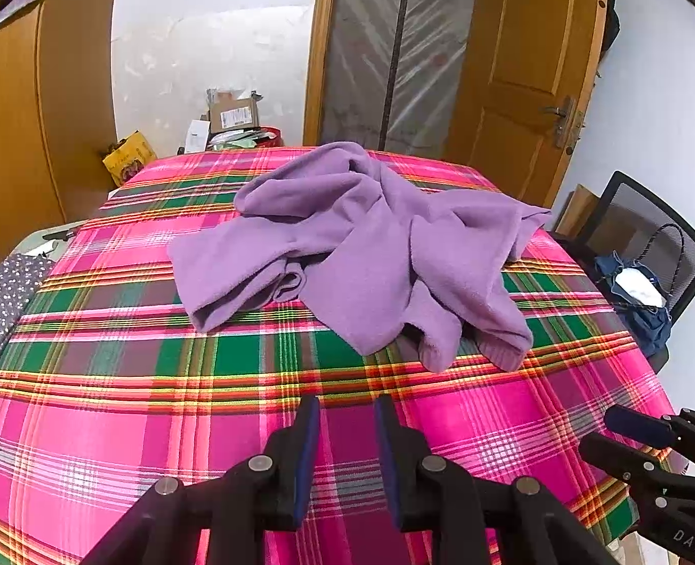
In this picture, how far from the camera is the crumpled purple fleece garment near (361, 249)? It's 10.4 in away.
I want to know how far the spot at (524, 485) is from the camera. The depth is 2.3 in.
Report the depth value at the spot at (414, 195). Looks like 13.2 in.
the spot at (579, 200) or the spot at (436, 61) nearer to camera Pretty sure it's the spot at (579, 200).
